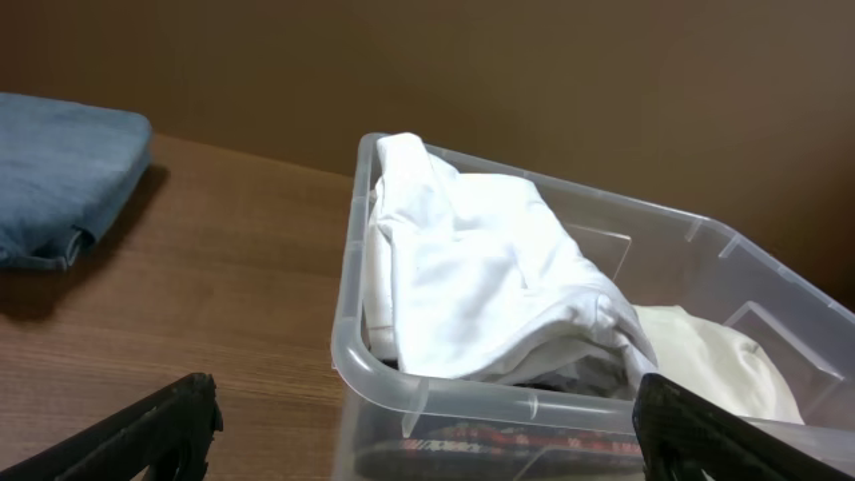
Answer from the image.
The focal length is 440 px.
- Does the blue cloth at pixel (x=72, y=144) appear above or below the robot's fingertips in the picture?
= above
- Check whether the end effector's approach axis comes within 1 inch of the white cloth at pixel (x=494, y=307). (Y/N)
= N
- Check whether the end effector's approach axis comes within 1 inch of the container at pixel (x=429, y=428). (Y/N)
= N
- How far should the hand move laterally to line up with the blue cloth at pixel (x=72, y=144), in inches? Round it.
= 12 left
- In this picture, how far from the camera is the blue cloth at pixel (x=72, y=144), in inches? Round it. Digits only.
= 15
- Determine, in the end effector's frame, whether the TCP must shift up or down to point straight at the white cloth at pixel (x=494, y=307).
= down
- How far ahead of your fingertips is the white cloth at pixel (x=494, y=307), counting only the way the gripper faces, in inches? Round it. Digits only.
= 5
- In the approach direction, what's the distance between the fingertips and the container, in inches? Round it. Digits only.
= 2
